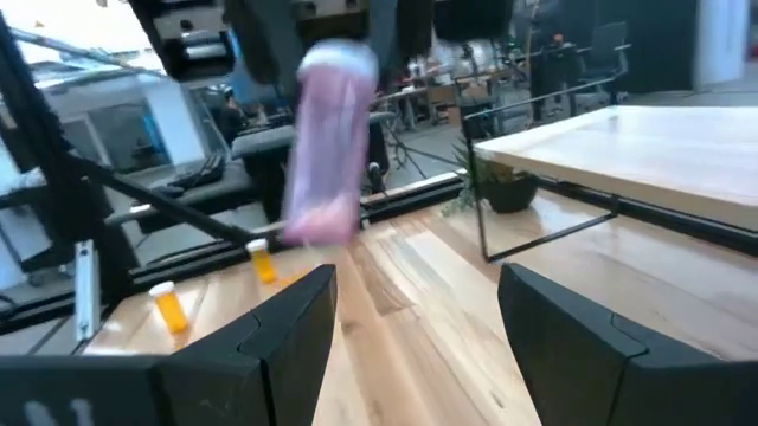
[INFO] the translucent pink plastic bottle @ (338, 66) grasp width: 0.022 meters
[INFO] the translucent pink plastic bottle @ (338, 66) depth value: 0.123 meters
